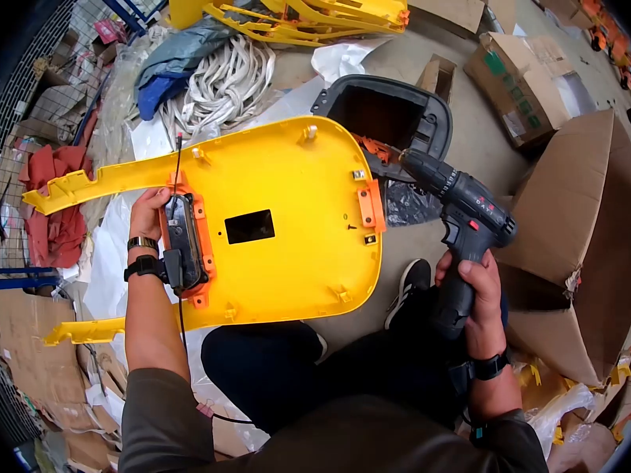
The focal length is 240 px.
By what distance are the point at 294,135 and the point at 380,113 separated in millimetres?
462

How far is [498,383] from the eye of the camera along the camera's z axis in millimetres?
224

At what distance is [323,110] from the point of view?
499 millimetres

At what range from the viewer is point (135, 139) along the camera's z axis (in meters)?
0.885

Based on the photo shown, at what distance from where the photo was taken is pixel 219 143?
0.347 meters

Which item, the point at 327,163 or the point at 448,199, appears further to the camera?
the point at 327,163

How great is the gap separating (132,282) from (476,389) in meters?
0.559

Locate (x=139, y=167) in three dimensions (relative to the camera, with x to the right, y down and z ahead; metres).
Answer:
(-0.325, -0.129, 0.347)

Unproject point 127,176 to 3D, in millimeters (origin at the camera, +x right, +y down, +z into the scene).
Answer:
(-356, -116, 346)

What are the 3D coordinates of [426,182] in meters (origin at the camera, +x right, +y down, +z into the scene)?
(0.135, -0.066, 0.268)

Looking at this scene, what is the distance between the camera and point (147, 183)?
399 millimetres

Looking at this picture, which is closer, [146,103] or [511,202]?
[511,202]

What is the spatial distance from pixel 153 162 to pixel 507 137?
1.177m

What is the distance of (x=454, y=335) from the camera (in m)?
0.251

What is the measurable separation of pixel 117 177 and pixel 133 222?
98 millimetres

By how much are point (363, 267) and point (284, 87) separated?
0.841m

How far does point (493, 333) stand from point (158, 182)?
626 mm

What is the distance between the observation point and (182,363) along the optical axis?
265mm

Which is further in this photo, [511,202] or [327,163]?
[511,202]

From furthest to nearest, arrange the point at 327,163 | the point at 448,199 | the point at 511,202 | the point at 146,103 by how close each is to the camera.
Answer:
1. the point at 146,103
2. the point at 511,202
3. the point at 327,163
4. the point at 448,199

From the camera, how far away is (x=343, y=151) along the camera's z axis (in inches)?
13.30

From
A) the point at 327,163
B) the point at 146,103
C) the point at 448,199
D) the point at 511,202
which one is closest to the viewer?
the point at 448,199

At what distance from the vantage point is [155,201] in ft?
1.213
